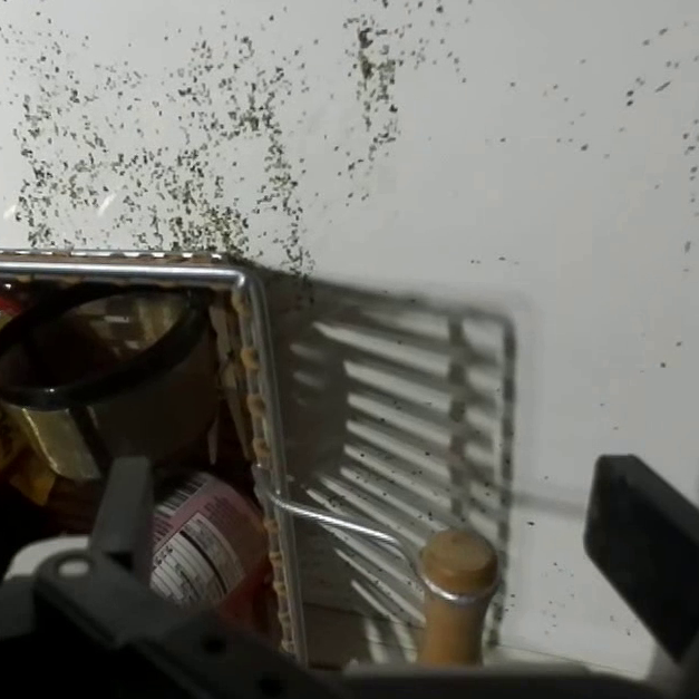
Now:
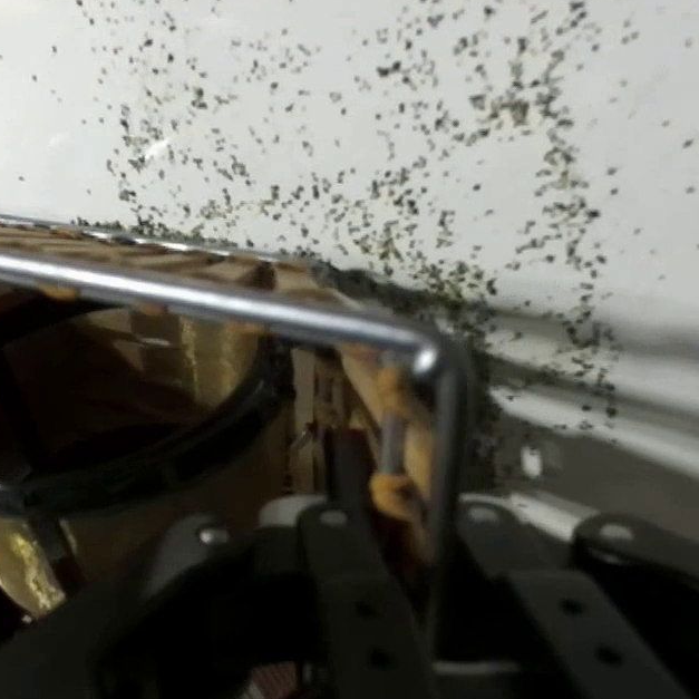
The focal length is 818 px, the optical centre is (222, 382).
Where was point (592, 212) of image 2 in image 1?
[294, 182]
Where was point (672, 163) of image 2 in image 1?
[330, 158]
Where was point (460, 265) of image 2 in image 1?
[228, 209]
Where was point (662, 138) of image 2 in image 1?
[324, 144]
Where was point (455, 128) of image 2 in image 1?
[221, 129]
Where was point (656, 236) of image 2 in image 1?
[325, 198]
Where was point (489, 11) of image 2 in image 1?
[236, 67]
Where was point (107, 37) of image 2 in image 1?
[16, 51]
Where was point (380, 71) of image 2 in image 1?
[180, 93]
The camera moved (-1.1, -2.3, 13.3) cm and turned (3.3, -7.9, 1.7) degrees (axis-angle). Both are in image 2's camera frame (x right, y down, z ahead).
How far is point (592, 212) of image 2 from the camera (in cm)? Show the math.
Match in image 1: (294, 182)
Lens distortion: small
Corrected for the turn = (294, 182) rotated by (-3.3, 7.9, -1.7) degrees = (403, 224)
Disparity in x = 403 - 592 = -189 px
Pixels from centre = 403 - 222 = 181 px
Depth = (focal length × move right - pixels from centre × move ahead) / disparity = (818 × (-1.1) - 181 × 13.3) / (-189) = (-899.8 - 2407.3) / (-189) = -3307.1 / (-189) = 17.5 cm
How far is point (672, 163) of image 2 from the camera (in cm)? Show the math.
Match in image 1: (330, 158)
Lens distortion: small
Corrected for the turn = (330, 158) rotated by (-3.3, 7.9, -1.7) degrees = (439, 198)
Disparity in x = 439 - 672 = -233 px
Pixels from centre = 439 - 222 = 217 px
Depth = (focal length × move right - pixels from centre × move ahead) / disparity = (818 × (-1.1) - 217 × 13.3) / (-233) = (-899.8 - 2886.1) / (-233) = -3785.9 / (-233) = 16.2 cm
